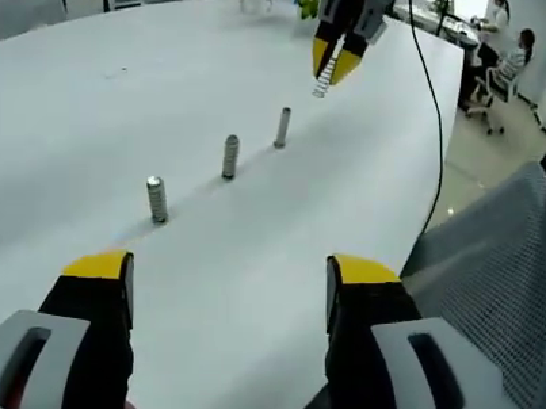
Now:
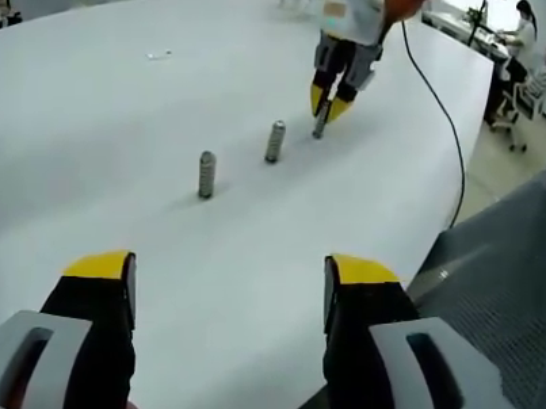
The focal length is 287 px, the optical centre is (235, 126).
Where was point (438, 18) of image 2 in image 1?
[404, 10]
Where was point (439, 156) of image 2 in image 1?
[412, 150]
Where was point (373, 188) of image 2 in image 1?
[343, 191]
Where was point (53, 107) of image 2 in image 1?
[15, 133]
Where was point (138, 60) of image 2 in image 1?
[98, 78]
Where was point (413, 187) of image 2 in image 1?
[387, 185]
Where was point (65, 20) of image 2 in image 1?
[27, 42]
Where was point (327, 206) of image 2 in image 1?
[295, 215]
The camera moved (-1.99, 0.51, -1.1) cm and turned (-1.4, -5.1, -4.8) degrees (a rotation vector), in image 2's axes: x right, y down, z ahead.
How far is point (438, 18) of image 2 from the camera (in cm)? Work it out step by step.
Same point in image 1: (404, 10)
Lens distortion: too large to triangulate
Estimated depth ≈ 253.3 cm
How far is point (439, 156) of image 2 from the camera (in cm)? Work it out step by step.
Same point in image 1: (412, 150)
Lens distortion: too large to triangulate
Estimated depth ≈ 39.8 cm
